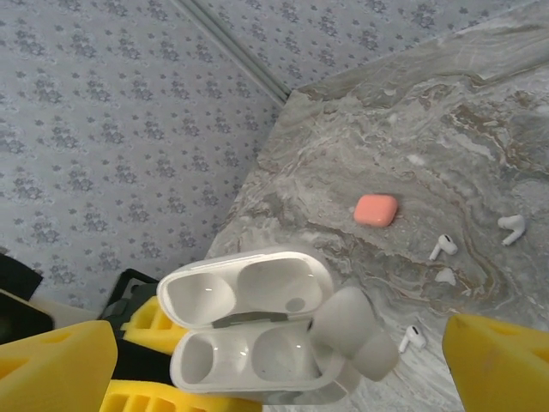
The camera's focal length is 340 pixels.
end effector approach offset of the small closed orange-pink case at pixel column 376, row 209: 33.1 cm
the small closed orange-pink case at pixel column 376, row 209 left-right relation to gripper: right
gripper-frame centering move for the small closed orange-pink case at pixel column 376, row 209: right 13.4 cm / down 12.2 cm
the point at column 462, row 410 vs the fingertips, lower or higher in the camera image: lower
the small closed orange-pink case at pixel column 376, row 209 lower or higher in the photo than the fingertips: higher
